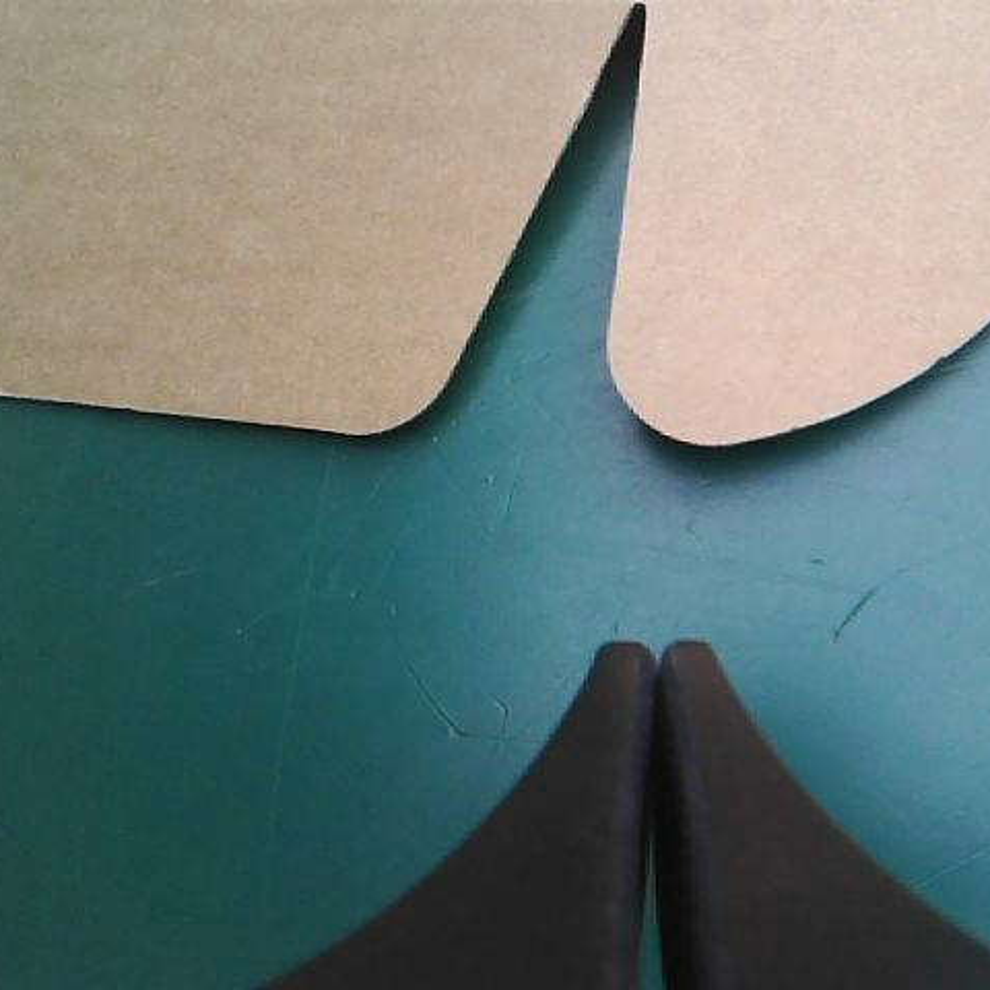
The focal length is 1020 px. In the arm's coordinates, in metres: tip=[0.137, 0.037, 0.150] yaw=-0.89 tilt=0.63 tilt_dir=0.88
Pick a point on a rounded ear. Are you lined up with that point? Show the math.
Rounded ear: pixel (859, 174)
Spot straight below the gripper: (698, 714)
Offset right in the picture ≈ 0.031 m
Offset up in the picture ≈ 0.107 m
Picture right, in the arm's axes = (cos(yaw), sin(yaw)) = (cos(-0.89), sin(-0.89)) = (0.629, -0.777)
Picture up, in the arm's axes = (-sin(yaw), cos(yaw)) = (0.777, 0.629)
Move = offset right × picture right + offset up × picture up = 0.031 × (0.629, -0.777) + 0.107 × (0.777, 0.629) = (0.103, 0.043) m
Target = tip + move = (0.137, 0.037) + (0.103, 0.043) = (0.240, 0.080) m
Length of the move = √(0.103² + 0.043²) = 0.112 m
Lined up (within 0.02 m)? 0.112 ≥ 0.02, so no
